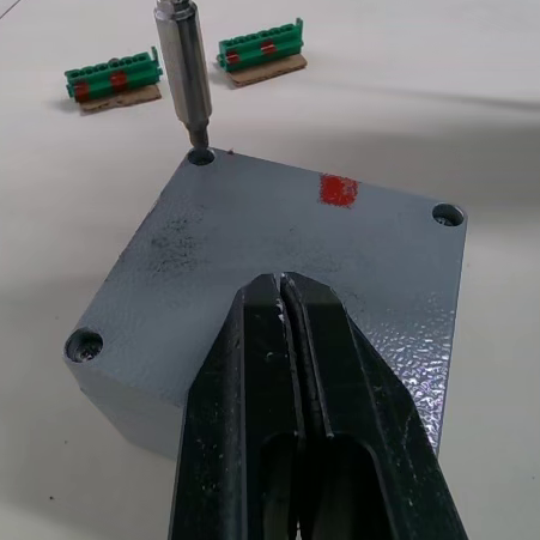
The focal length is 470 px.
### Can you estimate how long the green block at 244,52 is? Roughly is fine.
about 5 centimetres

